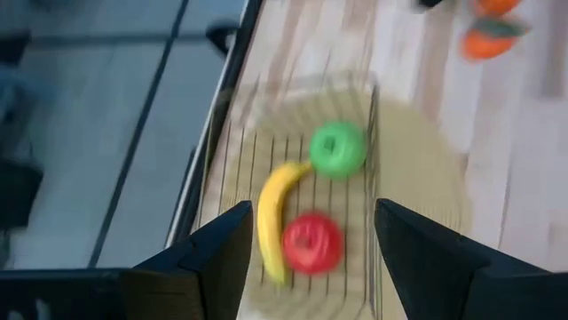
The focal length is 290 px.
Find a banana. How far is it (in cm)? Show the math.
Pixel: (273, 218)
Opposite edges: (266, 272), (290, 161)
Apparent span = √((290 − 266)² + (272 − 161)²) = 114 px
True span ≈ 16.4 cm
Depth = focal length × true span / apparent span = 290 × 16.4 / 114 = 41.7 cm
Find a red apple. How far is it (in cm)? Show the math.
Pixel: (311, 242)
Opposite edges: (308, 212), (317, 273)
Apparent span = √((317 − 308)² + (273 − 212)²) = 62 px
True span ≈ 7.4 cm
Depth = focal length × true span / apparent span = 290 × 7.4 / 62 = 34.6 cm
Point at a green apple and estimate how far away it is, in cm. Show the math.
Pixel: (337, 148)
Opposite edges: (310, 153), (366, 148)
Apparent span = √((366 − 310)² + (153 − 148)²) = 56 px
True span ≈ 7.5 cm
Depth = focal length × true span / apparent span = 290 × 7.5 / 56 = 38.8 cm
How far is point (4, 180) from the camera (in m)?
2.126
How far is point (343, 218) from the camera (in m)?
0.414
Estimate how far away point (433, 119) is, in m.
0.403
